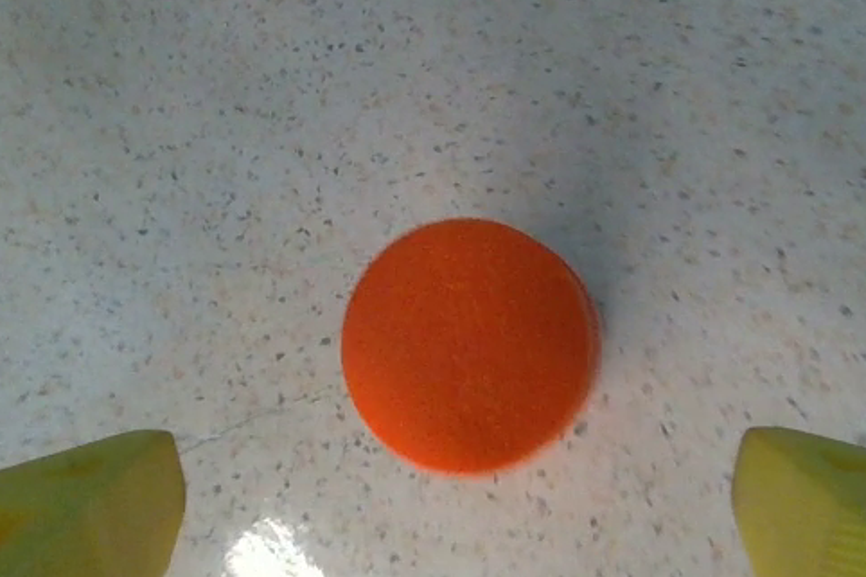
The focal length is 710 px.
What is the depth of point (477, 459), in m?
0.13
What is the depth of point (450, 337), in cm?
13.8
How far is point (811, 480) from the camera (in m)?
0.07
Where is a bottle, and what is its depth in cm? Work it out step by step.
Location: (473, 344)
Endpoints: (362, 277), (574, 419)
Apparent size = √((574 − 362)² + (419 − 277)²) = 255 px
Physical size ≈ 5.0 cm
Depth = focal length × physical size / apparent size = 710 × 5.0 / 255 = 13.9 cm
